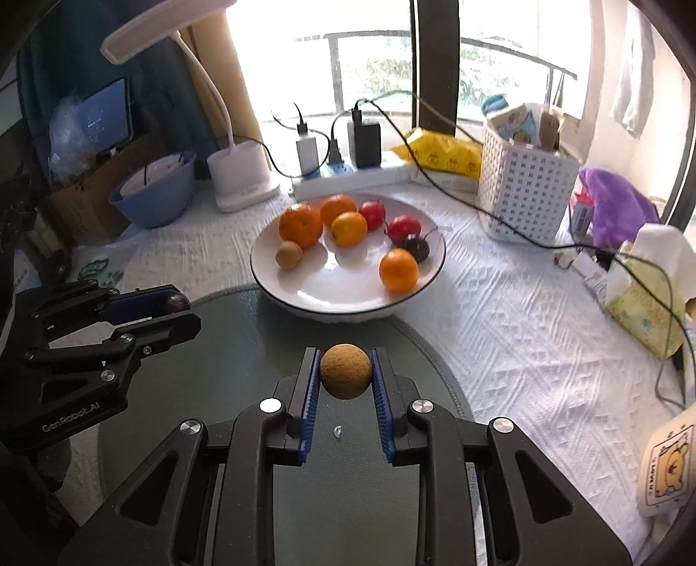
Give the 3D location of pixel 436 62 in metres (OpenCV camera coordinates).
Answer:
(0.142, -0.338, 0.285)

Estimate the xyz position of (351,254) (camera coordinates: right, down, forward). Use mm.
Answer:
(7, -29, 261)

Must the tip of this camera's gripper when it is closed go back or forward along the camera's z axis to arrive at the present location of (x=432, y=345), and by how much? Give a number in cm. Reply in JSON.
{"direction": "forward", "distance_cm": 6.4}

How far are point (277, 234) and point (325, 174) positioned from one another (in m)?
0.139

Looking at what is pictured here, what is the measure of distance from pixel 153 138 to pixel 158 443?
54.3cm

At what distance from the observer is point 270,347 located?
0.203 meters

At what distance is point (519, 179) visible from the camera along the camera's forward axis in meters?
0.208

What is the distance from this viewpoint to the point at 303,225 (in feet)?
0.824

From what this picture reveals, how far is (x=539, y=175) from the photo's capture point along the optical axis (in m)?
0.198

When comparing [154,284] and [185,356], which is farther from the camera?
[154,284]

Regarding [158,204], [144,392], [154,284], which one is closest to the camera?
[144,392]

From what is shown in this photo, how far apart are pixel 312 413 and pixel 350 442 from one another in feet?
0.284

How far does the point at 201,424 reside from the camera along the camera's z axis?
0.066 meters

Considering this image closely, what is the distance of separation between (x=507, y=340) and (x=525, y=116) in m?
0.221

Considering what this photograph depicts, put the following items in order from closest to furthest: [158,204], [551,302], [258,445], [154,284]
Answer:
[258,445] → [551,302] → [154,284] → [158,204]

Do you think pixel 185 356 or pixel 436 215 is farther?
pixel 436 215

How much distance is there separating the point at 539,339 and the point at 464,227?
0.159 m

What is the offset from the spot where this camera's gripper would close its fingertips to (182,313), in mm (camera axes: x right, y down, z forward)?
(-92, -20, 2)

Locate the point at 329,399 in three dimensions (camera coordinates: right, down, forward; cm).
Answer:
(-1.0, 7.8, 17.1)

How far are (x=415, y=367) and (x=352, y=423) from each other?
0.060 meters

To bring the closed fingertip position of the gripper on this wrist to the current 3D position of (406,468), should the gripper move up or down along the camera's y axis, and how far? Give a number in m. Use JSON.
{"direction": "down", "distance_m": 0.076}

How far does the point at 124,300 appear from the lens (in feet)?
0.410

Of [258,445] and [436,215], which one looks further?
[436,215]

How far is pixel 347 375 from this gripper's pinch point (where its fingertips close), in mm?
24

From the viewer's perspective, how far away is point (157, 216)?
32.7cm

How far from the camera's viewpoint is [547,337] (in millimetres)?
179

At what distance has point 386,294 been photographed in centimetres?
21.9
